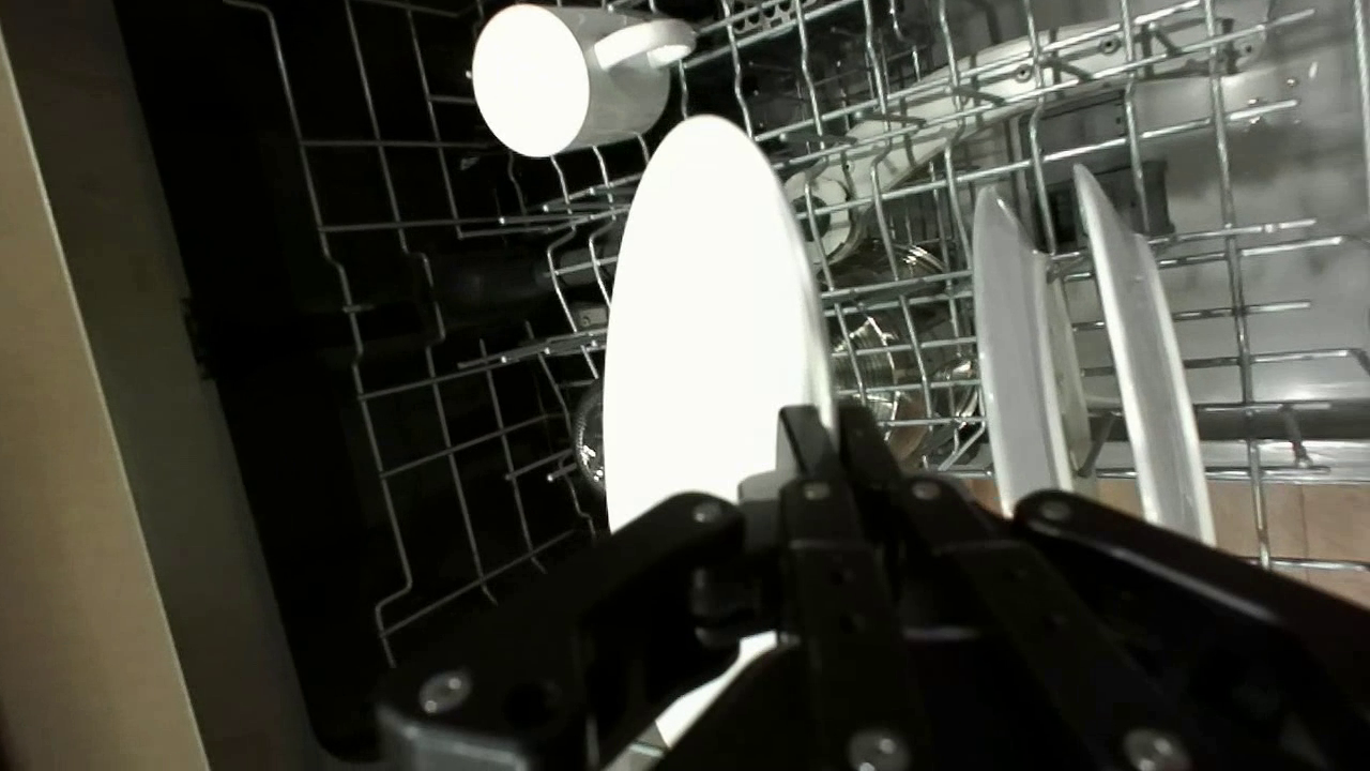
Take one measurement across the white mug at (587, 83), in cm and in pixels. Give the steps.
True size: about 12.2 cm
Edge pixels: (470, 79), (670, 87)
Apparent size = sqrt((670 - 470)^2 + (87 - 79)^2) = 200 px
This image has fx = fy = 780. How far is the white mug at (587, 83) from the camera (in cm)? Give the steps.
Distance from the camera = focal length * true size / apparent size = 780 * 12.2 / 200 = 47.6 cm
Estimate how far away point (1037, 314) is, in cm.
27.2
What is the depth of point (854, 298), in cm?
46.4
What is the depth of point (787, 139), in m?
0.492
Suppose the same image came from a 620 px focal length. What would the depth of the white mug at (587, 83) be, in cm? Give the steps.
Distance from the camera = focal length * true size / apparent size = 620 * 12.2 / 200 = 37.8 cm
